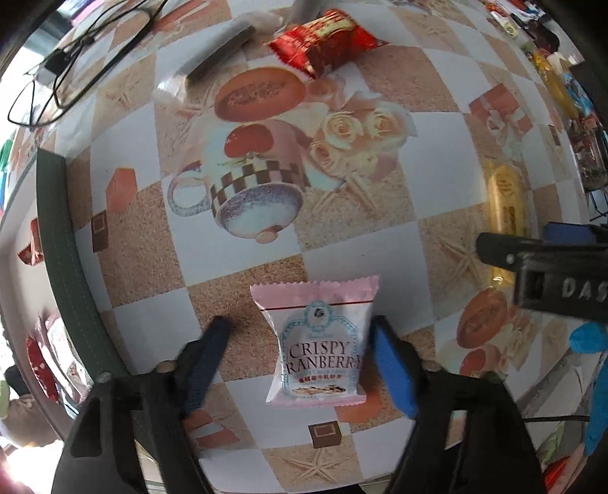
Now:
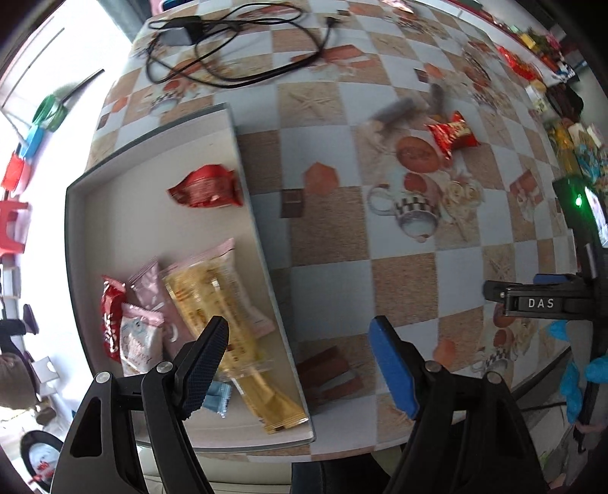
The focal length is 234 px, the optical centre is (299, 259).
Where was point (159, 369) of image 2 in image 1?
on the gripper
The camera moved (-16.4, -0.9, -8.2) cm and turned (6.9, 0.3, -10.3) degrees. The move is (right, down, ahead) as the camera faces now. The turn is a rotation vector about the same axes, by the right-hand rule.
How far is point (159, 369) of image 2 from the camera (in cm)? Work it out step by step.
Match in image 1: it moves with the camera, so can't triangulate
Depth by eye ≈ 6.6 cm
